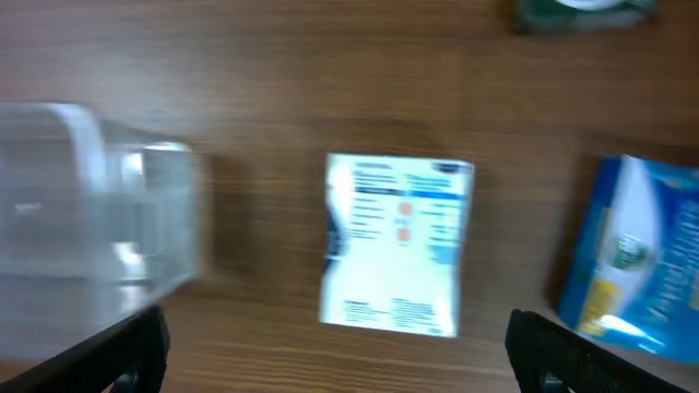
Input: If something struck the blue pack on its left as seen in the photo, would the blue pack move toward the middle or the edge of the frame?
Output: the edge
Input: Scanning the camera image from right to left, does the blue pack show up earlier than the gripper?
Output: yes
